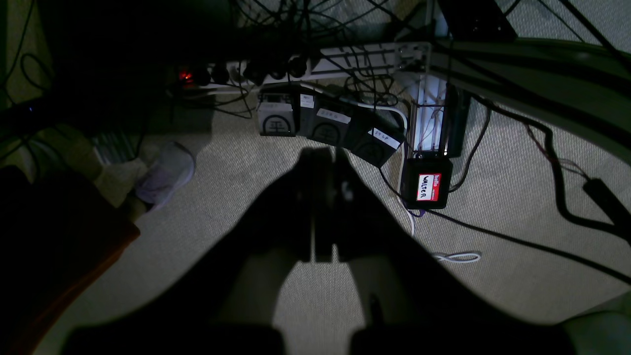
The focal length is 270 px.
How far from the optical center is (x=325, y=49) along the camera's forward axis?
19.15 inches

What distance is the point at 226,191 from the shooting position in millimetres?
742

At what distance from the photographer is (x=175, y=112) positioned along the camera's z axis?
641 millimetres

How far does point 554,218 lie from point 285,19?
828 millimetres

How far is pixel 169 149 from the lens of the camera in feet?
2.234

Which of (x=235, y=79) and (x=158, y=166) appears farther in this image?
(x=158, y=166)

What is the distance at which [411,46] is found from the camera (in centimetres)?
44.7

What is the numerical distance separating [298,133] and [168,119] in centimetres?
33.6

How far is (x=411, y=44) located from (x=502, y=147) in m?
0.371

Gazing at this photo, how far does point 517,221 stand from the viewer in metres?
0.729

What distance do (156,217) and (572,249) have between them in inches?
48.26

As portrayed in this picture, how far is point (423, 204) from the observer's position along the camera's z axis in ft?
1.965

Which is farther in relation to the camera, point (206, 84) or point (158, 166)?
point (158, 166)

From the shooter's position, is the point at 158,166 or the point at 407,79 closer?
the point at 407,79

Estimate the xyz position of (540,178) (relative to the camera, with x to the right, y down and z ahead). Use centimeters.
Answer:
(55.0, -0.5, 66.5)

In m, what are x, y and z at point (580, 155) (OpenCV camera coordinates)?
(0.627, -0.060, 0.637)

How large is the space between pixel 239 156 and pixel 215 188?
0.131 meters

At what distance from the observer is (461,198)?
28.16 inches

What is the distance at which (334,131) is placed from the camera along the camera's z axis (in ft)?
1.873

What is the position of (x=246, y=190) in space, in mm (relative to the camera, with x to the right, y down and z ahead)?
(-202, 28, 732)

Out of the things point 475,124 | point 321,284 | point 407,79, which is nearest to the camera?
point 407,79

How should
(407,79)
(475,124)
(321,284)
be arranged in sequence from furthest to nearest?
(321,284)
(475,124)
(407,79)

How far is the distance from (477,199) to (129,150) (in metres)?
0.889
